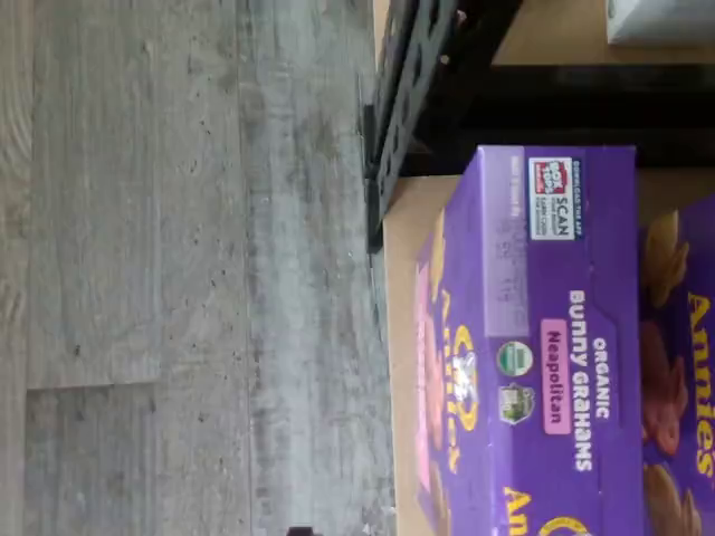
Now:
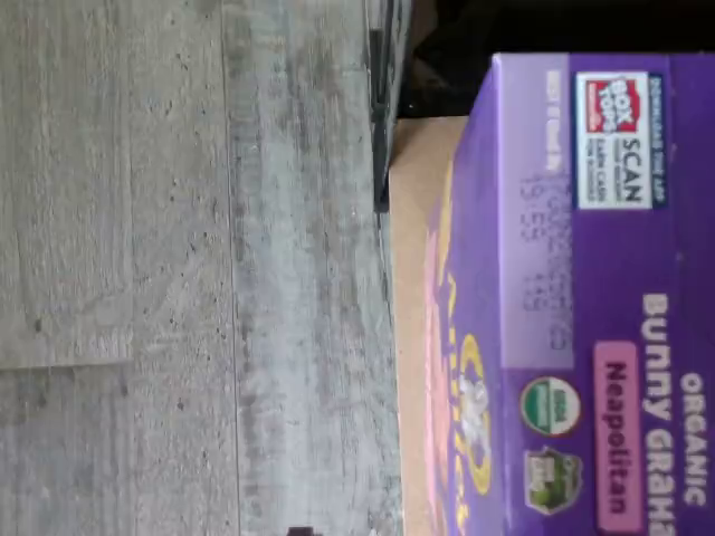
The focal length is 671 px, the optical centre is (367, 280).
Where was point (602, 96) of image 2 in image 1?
[544, 172]
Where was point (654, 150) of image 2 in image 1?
[575, 204]
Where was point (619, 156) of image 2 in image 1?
[555, 208]
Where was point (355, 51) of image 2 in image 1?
[350, 121]
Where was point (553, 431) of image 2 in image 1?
[516, 374]
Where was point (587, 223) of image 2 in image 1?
[536, 248]
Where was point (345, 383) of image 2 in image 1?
[343, 398]
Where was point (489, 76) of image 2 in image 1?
[475, 159]
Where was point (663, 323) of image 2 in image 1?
[581, 308]
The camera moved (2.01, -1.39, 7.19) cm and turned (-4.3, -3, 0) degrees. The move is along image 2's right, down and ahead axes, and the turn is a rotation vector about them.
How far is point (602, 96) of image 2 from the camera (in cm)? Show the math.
In image 1: (544, 172)
Lens distortion: small
Without the rotation = (544, 172) rotated by (4.3, 3, 0) degrees = (585, 117)
Disparity in y = 117 - 96 = 21 px
Pixels from centre = 117 - 280 = -163 px
Depth = (focal length · move down - pixels from centre · move ahead) / disparity = (671 · (-1.39) - (-163) · 7.19) / 21 = (-932.69 - (-1171.97)) / 21 = 239.28 / 21 = 11.4 cm
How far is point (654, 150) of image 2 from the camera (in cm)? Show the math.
In image 1: (575, 204)
Lens distortion: small
Without the rotation = (575, 204) rotated by (4.3, 3, 0) degrees = (617, 151)
Disparity in x = 617 - 654 = -37 px
Pixels from centre = 617 - 367 = 250 px
Depth = (focal length · move right - pixels from centre · move ahead) / disparity = (671 · 2.01 - 250 · 7.19) / (-37) = (1348.71 - 1797.5) / (-37) = -448.79 / (-37) = 12.1 cm
